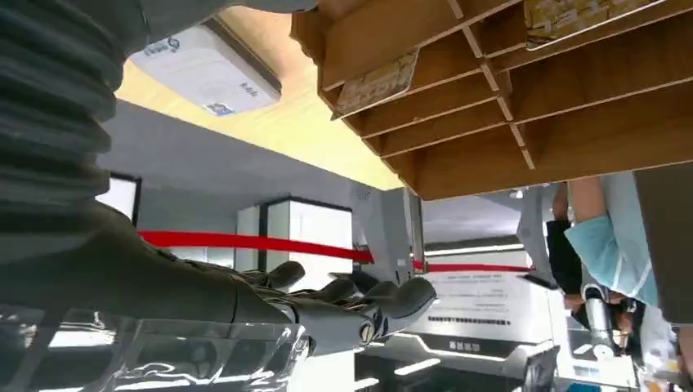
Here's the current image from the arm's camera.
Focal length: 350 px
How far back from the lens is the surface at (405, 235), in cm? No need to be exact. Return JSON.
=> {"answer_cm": 170}
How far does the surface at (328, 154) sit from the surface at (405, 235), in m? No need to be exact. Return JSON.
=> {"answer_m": 1.18}
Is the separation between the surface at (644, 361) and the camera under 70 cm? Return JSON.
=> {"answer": false}
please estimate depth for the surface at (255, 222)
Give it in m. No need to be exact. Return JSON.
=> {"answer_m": 3.84}
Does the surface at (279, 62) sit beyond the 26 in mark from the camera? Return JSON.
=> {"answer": false}
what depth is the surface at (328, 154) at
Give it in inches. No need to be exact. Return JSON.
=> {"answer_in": 23}
